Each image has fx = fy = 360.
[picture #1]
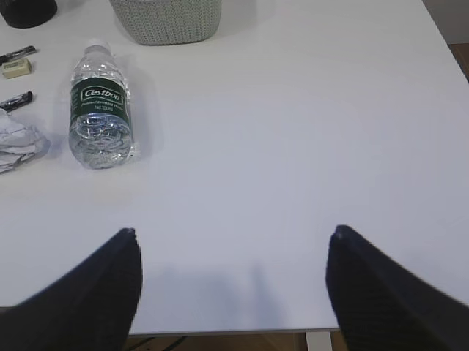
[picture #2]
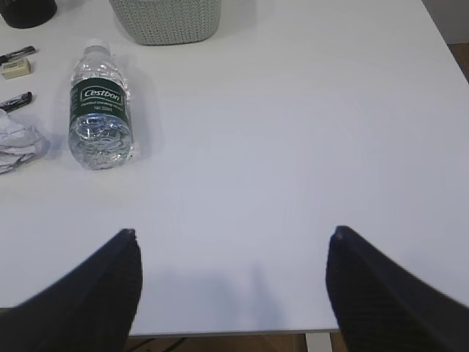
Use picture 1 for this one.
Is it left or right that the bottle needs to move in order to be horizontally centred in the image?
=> right
